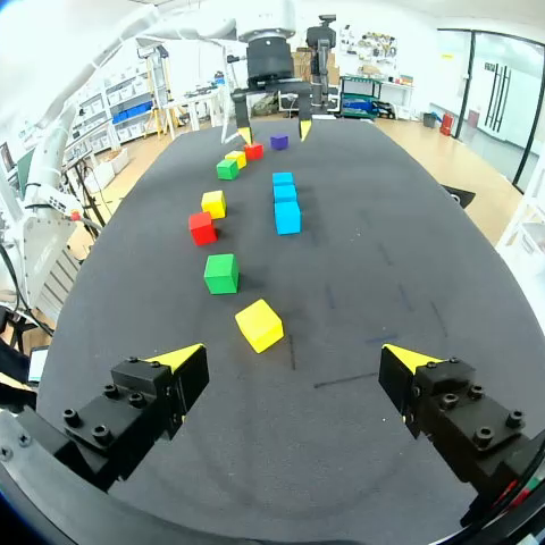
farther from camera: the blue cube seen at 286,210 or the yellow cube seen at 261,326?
The blue cube.

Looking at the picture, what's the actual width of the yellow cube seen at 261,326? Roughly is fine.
3 cm.

